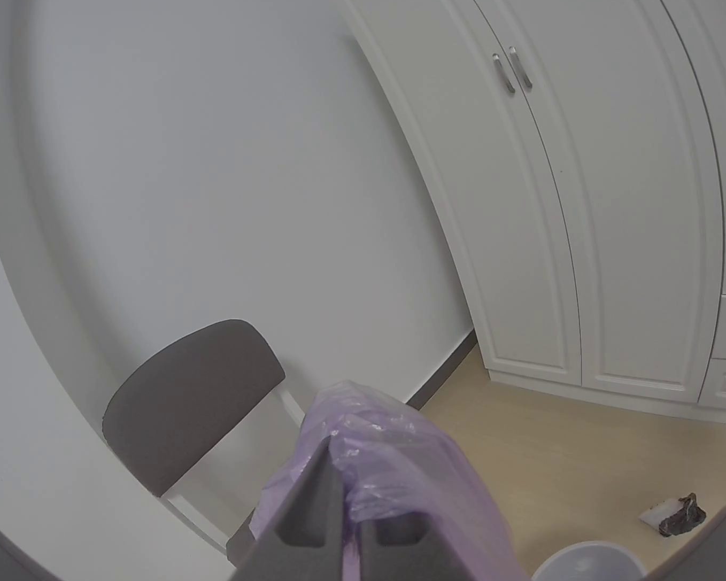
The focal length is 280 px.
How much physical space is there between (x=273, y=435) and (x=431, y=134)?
105.1 cm

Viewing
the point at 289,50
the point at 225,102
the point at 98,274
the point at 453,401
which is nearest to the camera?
the point at 98,274

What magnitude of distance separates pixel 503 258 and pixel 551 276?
15.9cm

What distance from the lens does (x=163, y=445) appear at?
369 millimetres

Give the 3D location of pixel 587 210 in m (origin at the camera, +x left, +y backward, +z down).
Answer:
(-0.560, -0.568, -0.198)

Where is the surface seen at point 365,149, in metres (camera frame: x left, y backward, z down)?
(-0.015, -1.009, -0.547)

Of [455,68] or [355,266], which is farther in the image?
[355,266]

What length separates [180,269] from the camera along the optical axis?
2.109 ft

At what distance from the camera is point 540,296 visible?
2.569ft

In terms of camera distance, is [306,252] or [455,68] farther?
[306,252]

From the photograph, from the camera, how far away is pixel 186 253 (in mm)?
654

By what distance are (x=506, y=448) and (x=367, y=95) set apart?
56.95 inches

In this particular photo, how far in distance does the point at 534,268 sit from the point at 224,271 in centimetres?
89.7

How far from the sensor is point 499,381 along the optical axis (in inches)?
43.40

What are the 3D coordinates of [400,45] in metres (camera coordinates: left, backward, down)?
(-0.126, -0.665, -0.736)

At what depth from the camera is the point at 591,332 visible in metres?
0.692

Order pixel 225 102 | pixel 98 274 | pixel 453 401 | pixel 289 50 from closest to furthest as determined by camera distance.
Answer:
pixel 98 274 < pixel 225 102 < pixel 289 50 < pixel 453 401

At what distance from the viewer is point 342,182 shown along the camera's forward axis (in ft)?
3.106

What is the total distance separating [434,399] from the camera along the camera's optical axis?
1.194m

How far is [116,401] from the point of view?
1.109 ft

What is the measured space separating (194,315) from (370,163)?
824mm

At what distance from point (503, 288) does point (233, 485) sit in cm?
106.5

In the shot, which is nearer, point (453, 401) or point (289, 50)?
point (289, 50)
